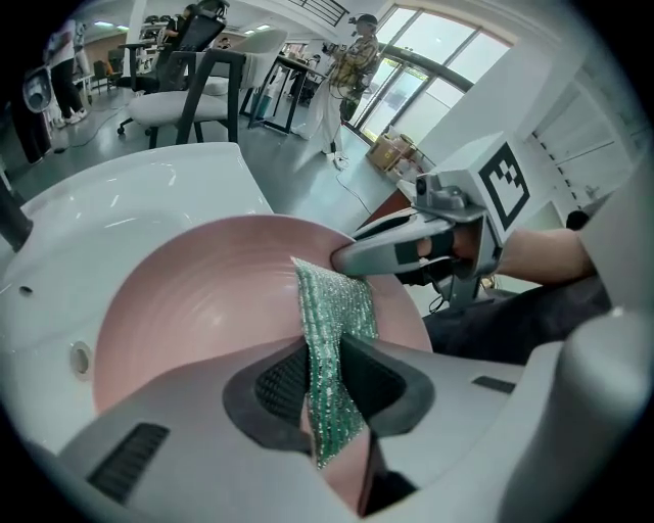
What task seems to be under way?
Two grippers seem to be handling a shiny green cloth or scrubber over a pink bowl in a sink, perhaps to wash the bowl.
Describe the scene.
A gripper in the foreground holds a sparkly green piece of material over a pink bowl in a white basin, while a second gripper with a black-and-white square marker reaches in from the right. Behind them is a bright room with office chairs, a dark table, cardboard boxes and large windows. A few people are standing in the background.
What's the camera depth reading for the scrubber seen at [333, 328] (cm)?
10.5 cm
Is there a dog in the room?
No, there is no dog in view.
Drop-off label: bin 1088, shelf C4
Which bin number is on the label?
Bin 1088
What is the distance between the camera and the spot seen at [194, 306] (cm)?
8.8 cm
